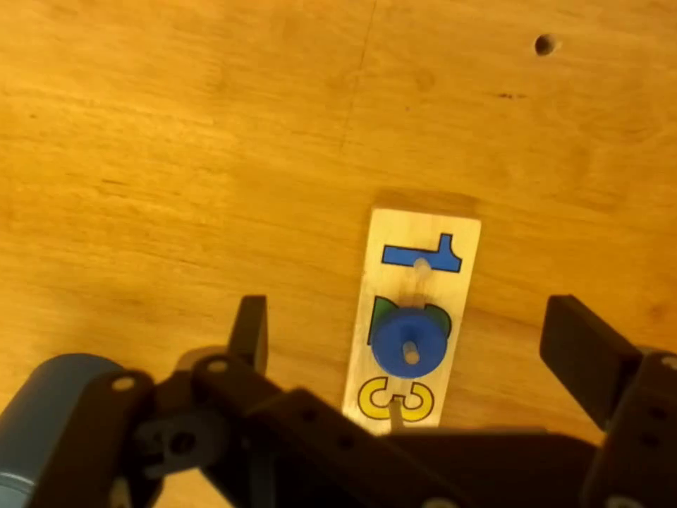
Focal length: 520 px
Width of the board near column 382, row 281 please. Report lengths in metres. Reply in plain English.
The board near column 382, row 281 is approximately 0.054 metres in width.
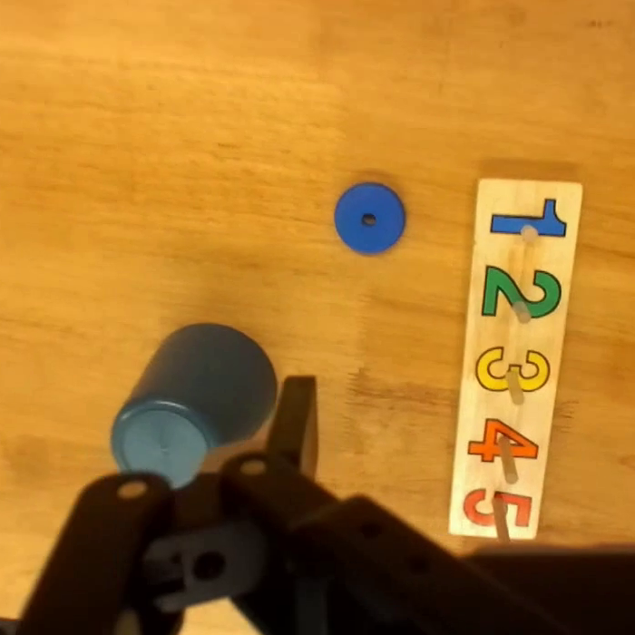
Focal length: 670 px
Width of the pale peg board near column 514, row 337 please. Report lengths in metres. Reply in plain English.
The pale peg board near column 514, row 337 is approximately 0.056 metres in width.
